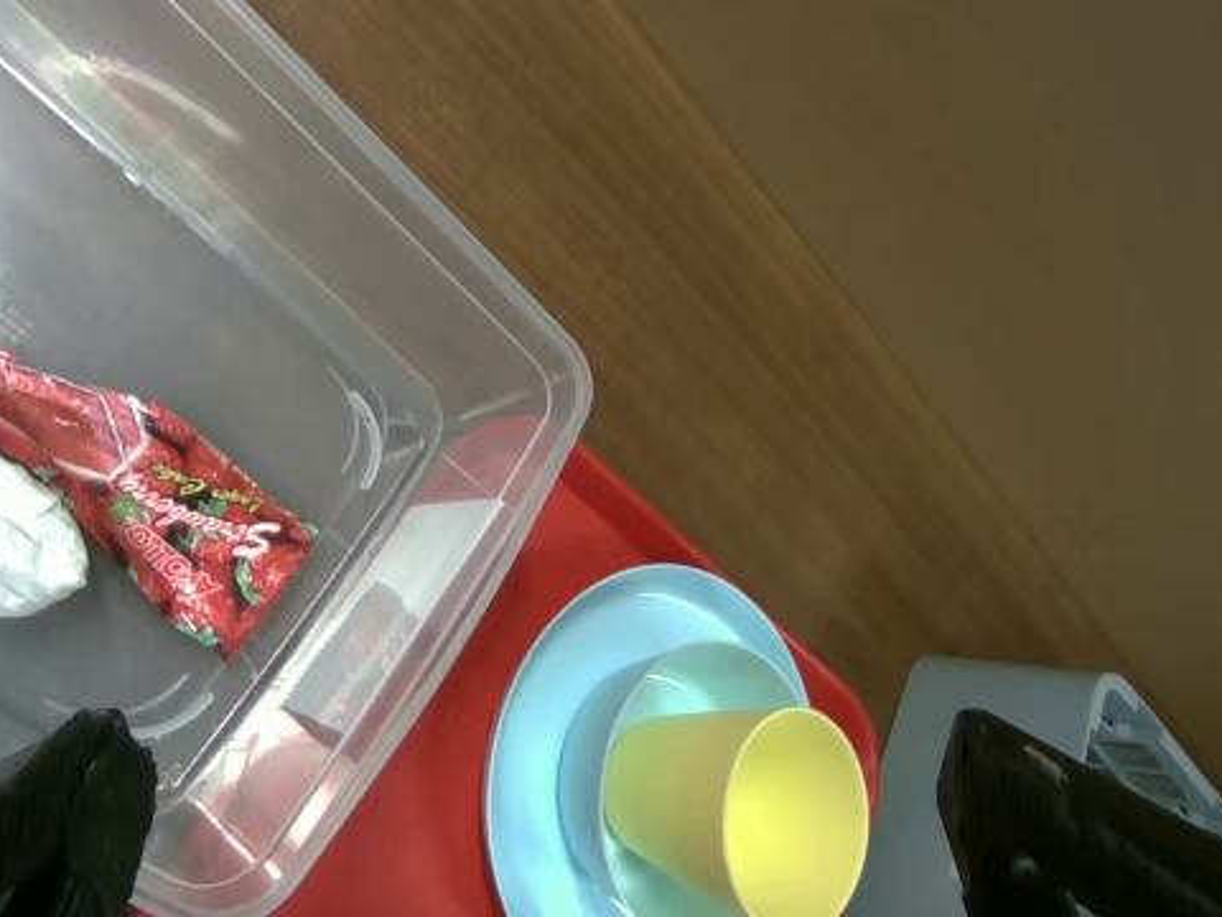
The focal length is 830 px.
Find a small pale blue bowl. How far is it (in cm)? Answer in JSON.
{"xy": [711, 676], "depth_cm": 35.3}
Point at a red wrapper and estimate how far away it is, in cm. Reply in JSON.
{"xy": [207, 543], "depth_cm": 27.4}
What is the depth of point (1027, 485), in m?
0.574
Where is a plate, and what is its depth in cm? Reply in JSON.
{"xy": [660, 607], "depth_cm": 38.5}
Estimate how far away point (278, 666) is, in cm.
28.8
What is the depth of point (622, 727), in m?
0.354
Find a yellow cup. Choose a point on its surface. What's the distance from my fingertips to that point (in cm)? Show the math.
Where the fingertips would meet: pixel (538, 754), depth ≈ 9.5 cm
Yellow cup: pixel (734, 785), depth ≈ 29.9 cm
Ahead = object depth - fingertip depth = 29.9 - 9.5 = 20.4 cm
Right of the fingertips ≈ 6.9 cm
Down from the fingertips ≈ 8.4 cm
Distance = sqrt(ahead^2 + right^2 + down^2) = sqrt(20.4^2 + 6.9^2 + 8.4^2) = 23.1 cm
